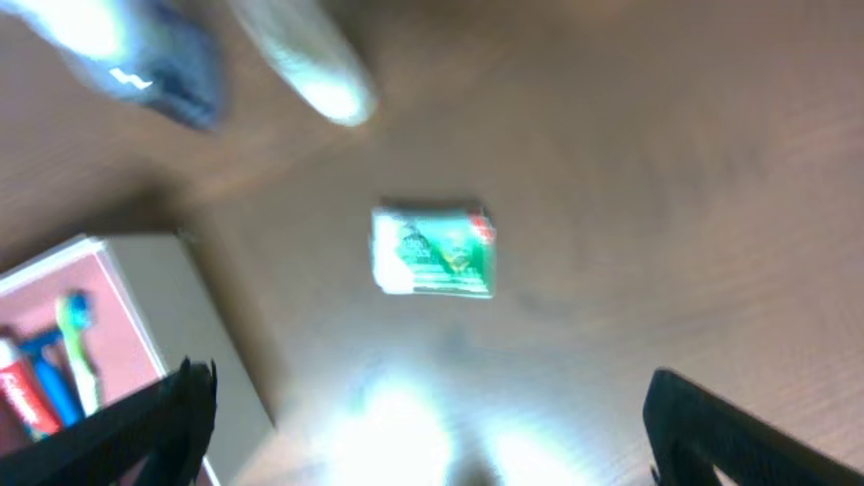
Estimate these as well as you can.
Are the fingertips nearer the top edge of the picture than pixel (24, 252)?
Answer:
No.
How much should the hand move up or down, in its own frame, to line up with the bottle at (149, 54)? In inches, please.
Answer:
Move the gripper 2.5 in up.
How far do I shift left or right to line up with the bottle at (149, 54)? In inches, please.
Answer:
Just about 7.2 in to the left.
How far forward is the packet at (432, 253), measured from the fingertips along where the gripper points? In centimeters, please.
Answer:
About 22.8 cm along the axis.
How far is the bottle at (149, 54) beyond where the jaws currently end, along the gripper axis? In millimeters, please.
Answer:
234 mm or so.
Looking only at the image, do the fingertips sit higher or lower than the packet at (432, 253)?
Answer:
The fingertips are lower in the image.
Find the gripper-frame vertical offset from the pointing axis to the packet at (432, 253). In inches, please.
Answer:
Shift 3.0 in down.
